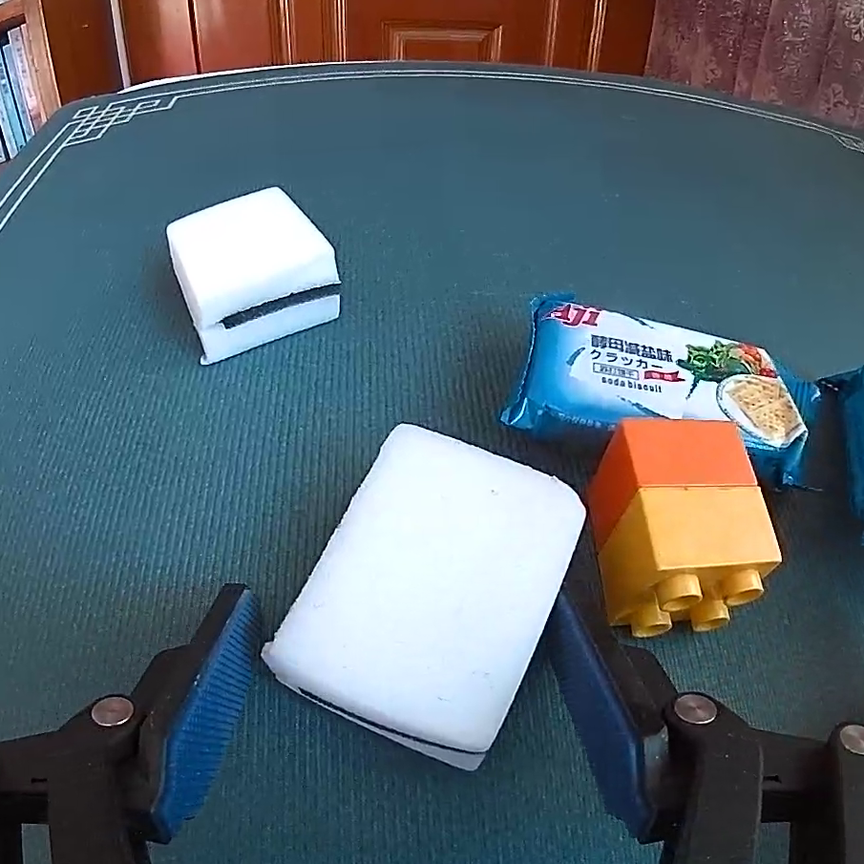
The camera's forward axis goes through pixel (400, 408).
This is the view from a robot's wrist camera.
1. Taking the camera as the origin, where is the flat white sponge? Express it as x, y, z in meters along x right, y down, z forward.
[0.004, 0.028, 0.105]
